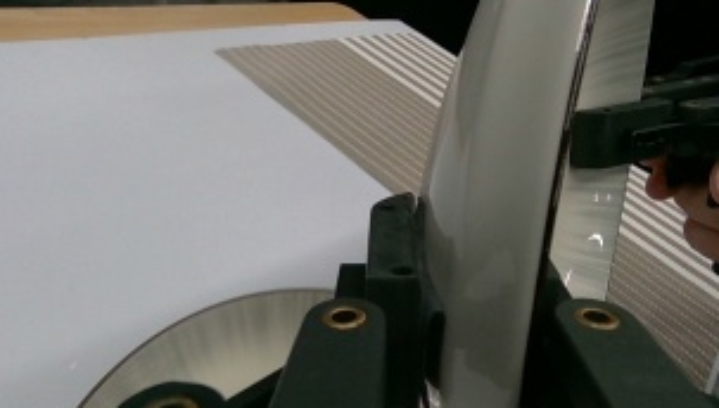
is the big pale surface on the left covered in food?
No, that surface looks bare.
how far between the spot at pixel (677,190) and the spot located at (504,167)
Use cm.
about 21.1 centimeters
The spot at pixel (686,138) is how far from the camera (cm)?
about 19.3 centimeters
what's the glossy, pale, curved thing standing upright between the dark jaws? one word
Plate
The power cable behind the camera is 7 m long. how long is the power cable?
7 m
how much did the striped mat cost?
Can't tell from the photo.
